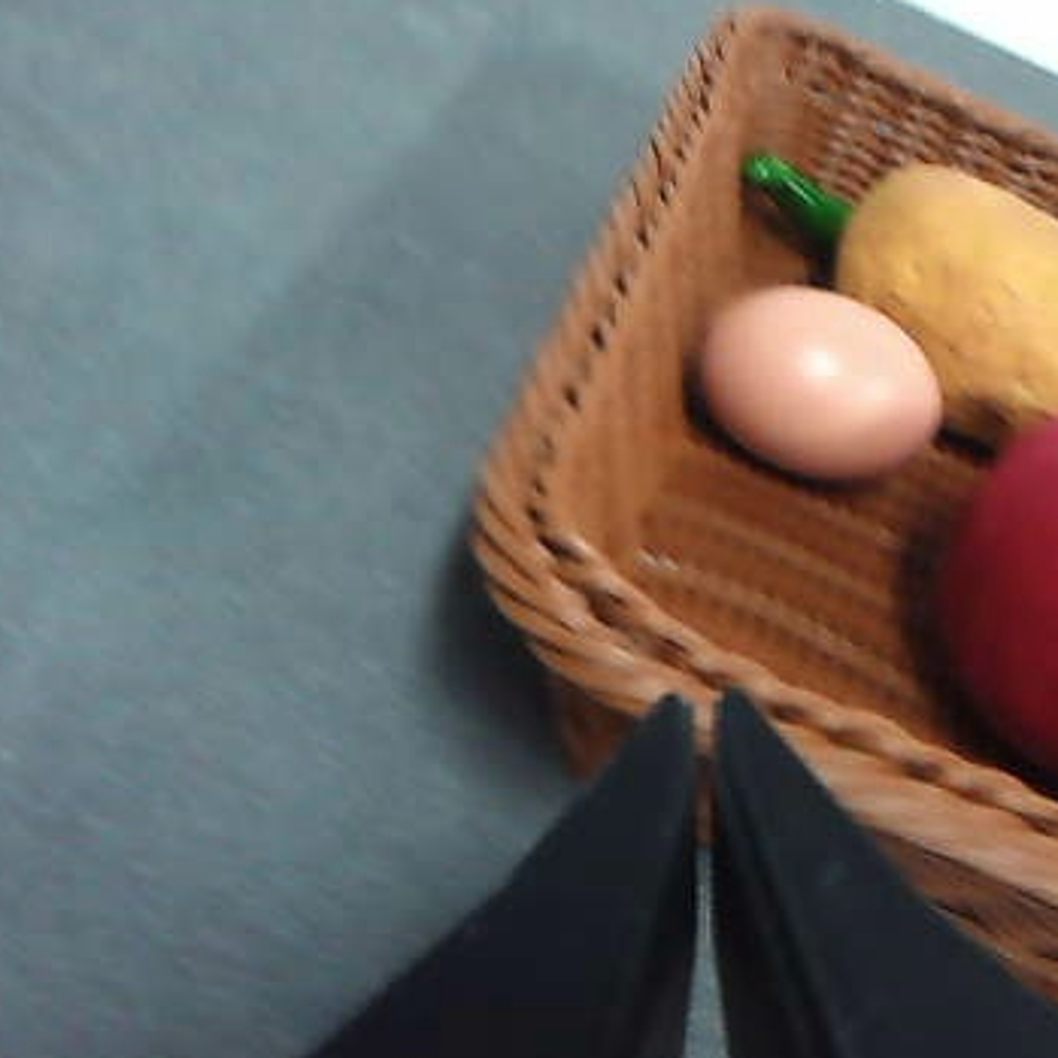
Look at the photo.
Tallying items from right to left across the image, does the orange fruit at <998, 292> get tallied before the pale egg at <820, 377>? yes
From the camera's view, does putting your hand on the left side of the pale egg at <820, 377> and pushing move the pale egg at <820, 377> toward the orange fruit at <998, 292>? yes
